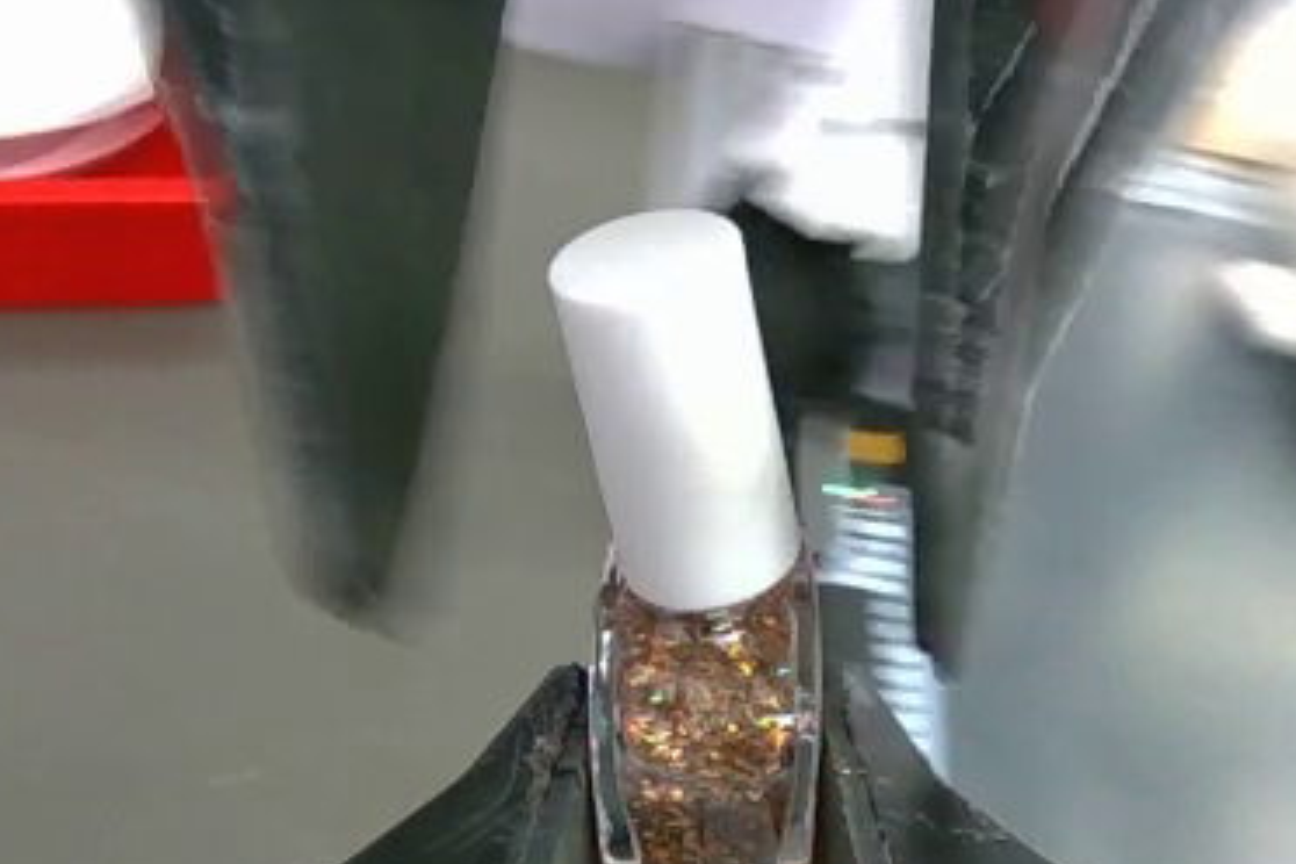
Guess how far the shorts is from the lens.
I can't find the shorts in this picture.
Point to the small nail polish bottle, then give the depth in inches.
(705, 796), 4.7 in
